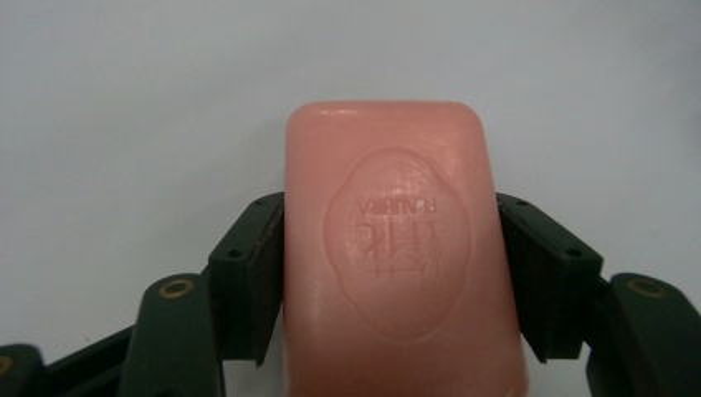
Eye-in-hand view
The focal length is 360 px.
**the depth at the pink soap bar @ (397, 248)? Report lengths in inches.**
About 3.0 in.

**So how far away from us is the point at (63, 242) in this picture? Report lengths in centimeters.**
About 10.6 cm.

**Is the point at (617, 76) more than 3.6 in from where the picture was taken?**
Yes.

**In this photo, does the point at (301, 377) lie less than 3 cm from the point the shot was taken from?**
No.

